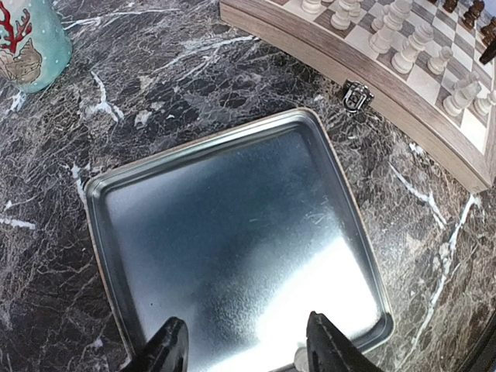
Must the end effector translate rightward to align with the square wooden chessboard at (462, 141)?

Yes.

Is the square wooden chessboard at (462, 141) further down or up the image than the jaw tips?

Up.

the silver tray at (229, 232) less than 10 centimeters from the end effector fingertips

Yes.

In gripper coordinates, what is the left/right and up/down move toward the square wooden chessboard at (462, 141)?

0.176 meters right, 0.055 meters up.

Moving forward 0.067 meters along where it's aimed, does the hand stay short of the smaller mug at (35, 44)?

Yes.

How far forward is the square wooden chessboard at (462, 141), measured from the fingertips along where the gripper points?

0.101 meters.

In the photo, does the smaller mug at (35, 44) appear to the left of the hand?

Yes.

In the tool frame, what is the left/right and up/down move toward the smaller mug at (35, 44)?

0.178 meters left, 0.134 meters up.

